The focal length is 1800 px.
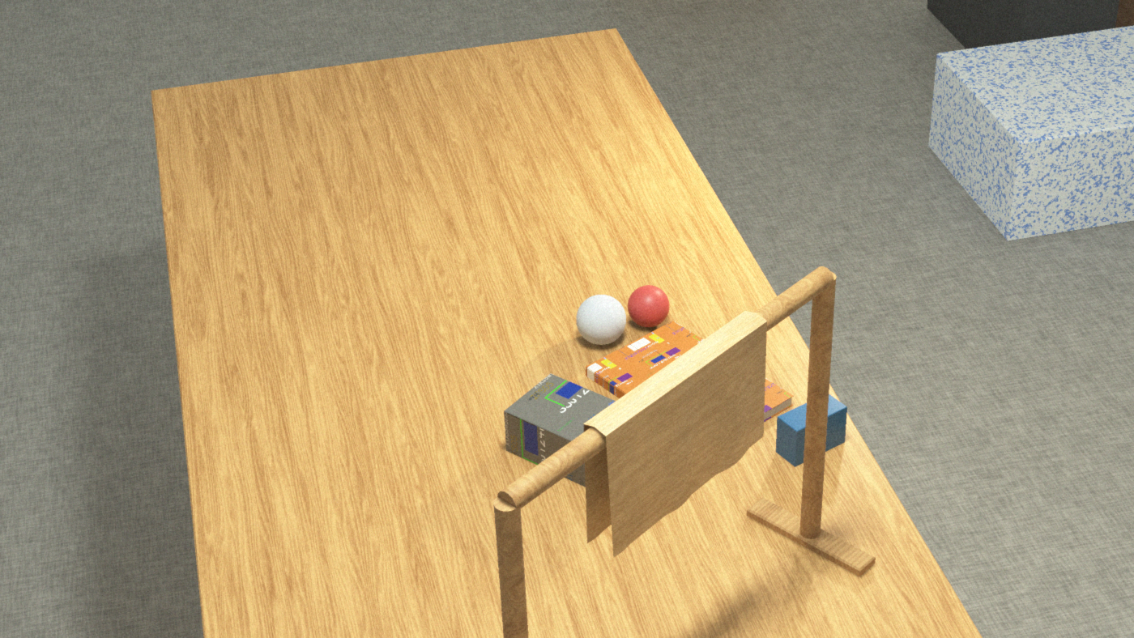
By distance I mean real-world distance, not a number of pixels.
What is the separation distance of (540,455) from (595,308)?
262 mm

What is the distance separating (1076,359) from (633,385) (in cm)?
156.3

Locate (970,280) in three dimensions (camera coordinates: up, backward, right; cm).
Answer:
(8.1, -380.1, 85.2)

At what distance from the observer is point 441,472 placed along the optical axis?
219.2 centimetres

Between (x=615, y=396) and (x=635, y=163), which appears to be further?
(x=635, y=163)

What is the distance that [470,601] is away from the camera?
2006mm

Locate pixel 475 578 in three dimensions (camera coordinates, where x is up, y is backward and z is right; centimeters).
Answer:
(-29.3, -203.6, -10.4)

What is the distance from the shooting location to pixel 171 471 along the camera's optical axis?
3364mm

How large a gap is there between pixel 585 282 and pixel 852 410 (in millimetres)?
1083

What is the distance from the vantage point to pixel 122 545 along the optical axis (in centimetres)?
319.8

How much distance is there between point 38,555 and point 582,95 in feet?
4.127

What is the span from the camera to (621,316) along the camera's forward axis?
237.1 cm

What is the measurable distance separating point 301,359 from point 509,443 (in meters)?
0.354

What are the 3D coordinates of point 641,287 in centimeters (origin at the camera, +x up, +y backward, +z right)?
(4.3, -241.6, 9.9)

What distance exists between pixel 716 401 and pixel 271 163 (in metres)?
1.274

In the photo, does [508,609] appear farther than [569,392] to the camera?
No

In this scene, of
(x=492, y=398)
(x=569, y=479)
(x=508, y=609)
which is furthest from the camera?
(x=492, y=398)

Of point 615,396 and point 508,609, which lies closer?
point 508,609

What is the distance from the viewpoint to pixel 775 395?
2.272 meters

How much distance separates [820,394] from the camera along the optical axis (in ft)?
6.352

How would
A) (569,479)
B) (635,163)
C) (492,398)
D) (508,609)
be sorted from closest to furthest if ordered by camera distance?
(508,609), (569,479), (492,398), (635,163)

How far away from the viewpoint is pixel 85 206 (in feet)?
13.697

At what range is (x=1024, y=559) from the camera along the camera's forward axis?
309.1 cm
